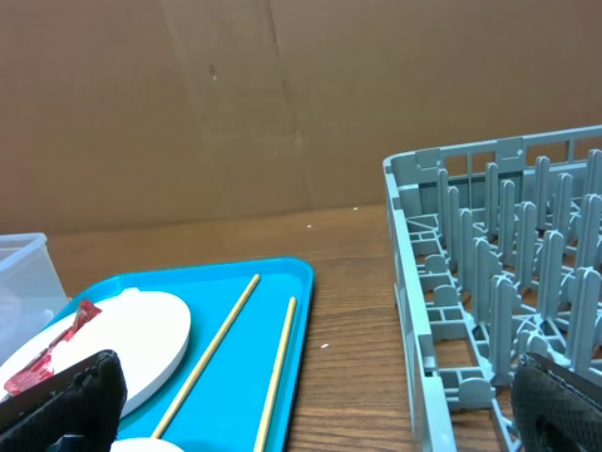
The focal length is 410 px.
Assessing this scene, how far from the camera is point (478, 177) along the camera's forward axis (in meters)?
0.47

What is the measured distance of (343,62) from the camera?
54.0cm

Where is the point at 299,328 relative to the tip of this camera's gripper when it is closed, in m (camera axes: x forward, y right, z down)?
(0.284, -0.005, 0.060)

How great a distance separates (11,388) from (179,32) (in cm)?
46.5

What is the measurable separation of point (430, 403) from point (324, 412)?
0.492 feet

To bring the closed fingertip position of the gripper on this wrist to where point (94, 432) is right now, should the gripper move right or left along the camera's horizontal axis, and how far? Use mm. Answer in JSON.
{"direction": "left", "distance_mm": 46}

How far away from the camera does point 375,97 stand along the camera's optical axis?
551 millimetres

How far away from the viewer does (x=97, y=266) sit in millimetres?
623

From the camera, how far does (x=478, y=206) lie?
49.1cm

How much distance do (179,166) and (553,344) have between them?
562 mm

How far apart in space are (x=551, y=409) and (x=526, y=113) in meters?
0.54

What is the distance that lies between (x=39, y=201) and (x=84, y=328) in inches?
17.36

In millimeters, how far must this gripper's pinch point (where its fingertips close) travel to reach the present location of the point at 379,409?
232

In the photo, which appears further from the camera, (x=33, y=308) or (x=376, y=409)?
(x=33, y=308)

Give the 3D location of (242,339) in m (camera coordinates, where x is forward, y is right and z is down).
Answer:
(0.395, -0.056, 0.109)

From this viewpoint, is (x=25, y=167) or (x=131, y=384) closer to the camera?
(x=131, y=384)

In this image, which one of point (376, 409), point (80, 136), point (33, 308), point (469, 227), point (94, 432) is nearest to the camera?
point (94, 432)

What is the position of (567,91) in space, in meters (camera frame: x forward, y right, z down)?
(0.499, 0.339, -0.172)

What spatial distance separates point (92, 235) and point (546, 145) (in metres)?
0.74

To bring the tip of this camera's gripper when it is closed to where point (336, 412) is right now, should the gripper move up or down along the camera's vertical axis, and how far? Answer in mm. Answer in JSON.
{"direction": "down", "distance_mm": 104}

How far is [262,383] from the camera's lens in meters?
0.34

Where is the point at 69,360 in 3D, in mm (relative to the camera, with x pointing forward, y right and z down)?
(394, -220, 128)

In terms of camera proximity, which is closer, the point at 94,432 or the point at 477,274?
the point at 94,432

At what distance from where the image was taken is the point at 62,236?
2.561 ft

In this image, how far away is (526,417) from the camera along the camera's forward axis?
8.7cm

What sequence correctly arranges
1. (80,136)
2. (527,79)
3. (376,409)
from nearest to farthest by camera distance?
1. (376,409)
2. (527,79)
3. (80,136)

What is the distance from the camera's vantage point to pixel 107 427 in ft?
0.30
